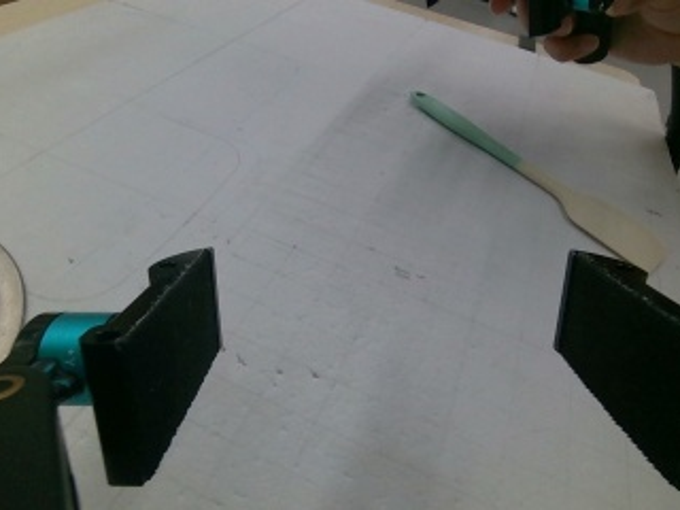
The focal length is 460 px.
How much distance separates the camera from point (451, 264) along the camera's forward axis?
0.246 metres

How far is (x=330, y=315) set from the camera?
0.212 metres

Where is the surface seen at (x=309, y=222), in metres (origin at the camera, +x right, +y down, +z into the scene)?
(-0.017, -0.018, 0.253)

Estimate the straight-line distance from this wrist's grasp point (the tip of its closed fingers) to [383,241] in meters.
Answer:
0.139

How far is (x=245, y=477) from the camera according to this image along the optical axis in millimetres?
159

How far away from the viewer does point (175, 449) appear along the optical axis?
0.162m

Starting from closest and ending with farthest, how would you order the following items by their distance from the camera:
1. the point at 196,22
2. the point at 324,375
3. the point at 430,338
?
1. the point at 324,375
2. the point at 430,338
3. the point at 196,22

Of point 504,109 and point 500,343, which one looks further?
point 504,109

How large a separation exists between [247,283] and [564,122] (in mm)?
311

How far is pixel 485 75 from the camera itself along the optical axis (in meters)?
0.425

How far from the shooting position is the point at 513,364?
0.207m

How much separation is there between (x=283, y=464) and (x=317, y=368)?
0.041 m

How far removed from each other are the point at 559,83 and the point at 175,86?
13.76 inches

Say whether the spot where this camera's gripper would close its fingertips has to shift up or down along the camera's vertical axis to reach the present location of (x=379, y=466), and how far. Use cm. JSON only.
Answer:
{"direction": "down", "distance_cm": 7.0}

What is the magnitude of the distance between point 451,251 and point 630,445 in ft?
0.389

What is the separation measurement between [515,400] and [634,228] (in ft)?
0.560

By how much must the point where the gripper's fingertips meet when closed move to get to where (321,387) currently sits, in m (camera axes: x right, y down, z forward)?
(-0.018, 0.046, 0.073)

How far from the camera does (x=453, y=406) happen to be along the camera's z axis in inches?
7.42

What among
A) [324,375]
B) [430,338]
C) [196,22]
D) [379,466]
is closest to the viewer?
[379,466]

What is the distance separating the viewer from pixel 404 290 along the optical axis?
0.751ft

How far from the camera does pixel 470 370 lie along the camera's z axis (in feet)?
0.662

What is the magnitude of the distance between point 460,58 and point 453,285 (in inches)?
11.71

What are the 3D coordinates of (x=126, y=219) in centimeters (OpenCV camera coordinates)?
(-10.8, -1.8, 23.4)

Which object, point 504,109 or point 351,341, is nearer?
point 351,341

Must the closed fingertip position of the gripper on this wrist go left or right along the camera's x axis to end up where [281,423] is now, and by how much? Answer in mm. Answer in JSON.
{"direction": "left", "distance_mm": 33}

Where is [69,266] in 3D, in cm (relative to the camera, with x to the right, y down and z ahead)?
(-12.3, 0.5, 20.9)

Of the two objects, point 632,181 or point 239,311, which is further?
point 632,181
